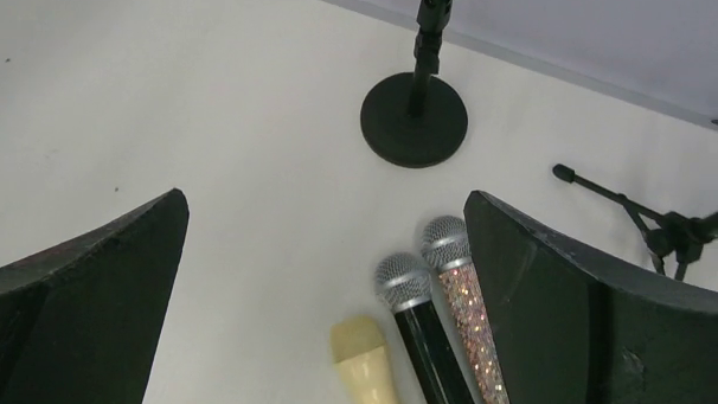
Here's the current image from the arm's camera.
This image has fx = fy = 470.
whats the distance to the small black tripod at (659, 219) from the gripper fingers The fingertips are 37.8 centimeters from the small black tripod at (659, 219).
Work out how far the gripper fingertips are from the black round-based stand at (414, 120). Something like 35.5 centimeters.
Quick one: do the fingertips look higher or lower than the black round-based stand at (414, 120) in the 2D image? The fingertips are lower in the 2D image.
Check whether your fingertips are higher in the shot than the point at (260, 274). Yes.
